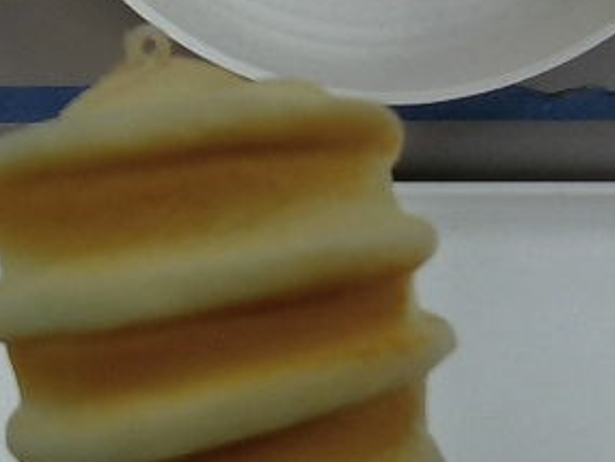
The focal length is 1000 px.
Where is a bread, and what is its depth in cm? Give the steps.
Position in the image: (223, 348)
Edge pixels: (13, 367), (447, 328)
Apparent size = sqrt((447 - 13)^2 + (367 - 328)^2) = 436 px
Physical size: about 5.9 cm
Depth = focal length * physical size / apparent size = 1000 * 5.9 / 436 = 13.5 cm
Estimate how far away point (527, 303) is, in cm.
28.2
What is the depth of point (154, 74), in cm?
13.3
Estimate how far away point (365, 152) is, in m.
0.130
